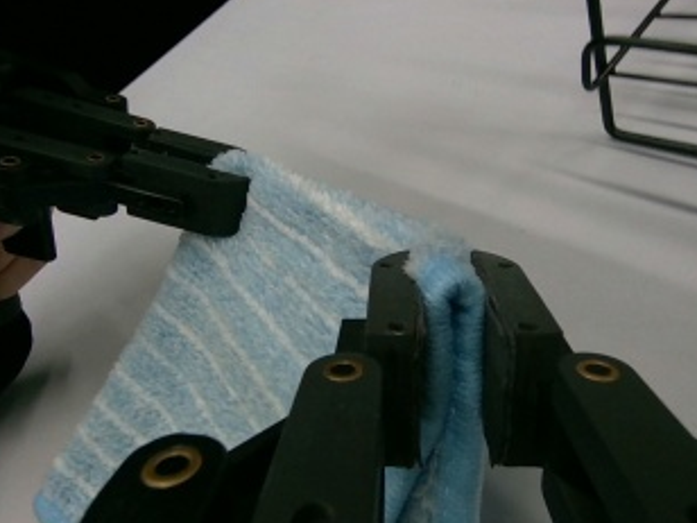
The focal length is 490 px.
> depth from camera for the surface at x=195, y=315
1) 17.4 cm
2) 9.1 cm
3) 33.0 cm
4) 4.8 cm
1
> ok so the surface at x=569, y=469 and the surface at x=433, y=166, which one is further away from the camera in this shot
1) the surface at x=433, y=166
2) the surface at x=569, y=469
1
> Work out whether the surface at x=648, y=390 or the surface at x=295, y=32 is the more distant one.
1) the surface at x=295, y=32
2) the surface at x=648, y=390
1
> What's the camera's distance to the surface at x=578, y=431?
1) 9.1 cm
2) 21.6 cm
3) 14.0 cm
4) 5.9 cm
4
> Based on this photo, what's the distance between the surface at x=578, y=431 and the surface at x=433, y=166?
1) 19.5 cm
2) 8.0 cm
3) 5.1 cm
4) 12.5 cm
1
> The surface at x=582, y=121 is less than 12 cm from camera, true?
1) No
2) Yes
1
> Distance from the surface at x=648, y=390 to the surface at x=569, y=469 in centimetres?
1.6 cm
